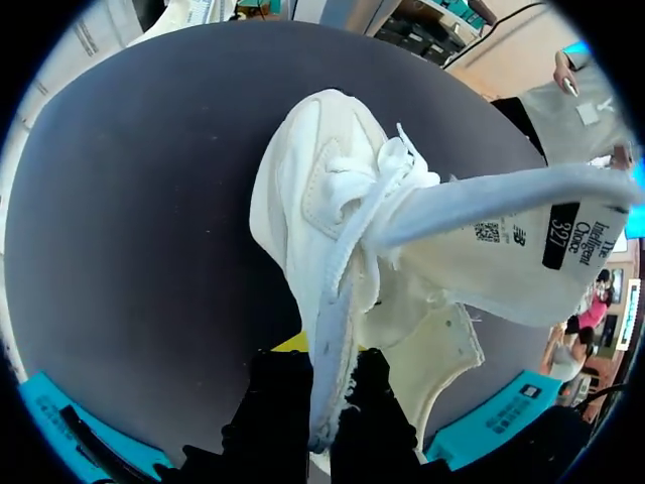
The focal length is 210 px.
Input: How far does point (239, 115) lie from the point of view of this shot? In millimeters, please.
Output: About 171 millimeters
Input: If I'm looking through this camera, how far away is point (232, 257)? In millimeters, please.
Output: About 164 millimeters
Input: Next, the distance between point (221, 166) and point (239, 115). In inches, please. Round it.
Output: About 2 inches
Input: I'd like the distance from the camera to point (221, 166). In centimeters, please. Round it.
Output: About 17 centimeters
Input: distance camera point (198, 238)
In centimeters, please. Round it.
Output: About 16 centimeters
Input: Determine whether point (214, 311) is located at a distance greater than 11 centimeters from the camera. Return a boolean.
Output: True
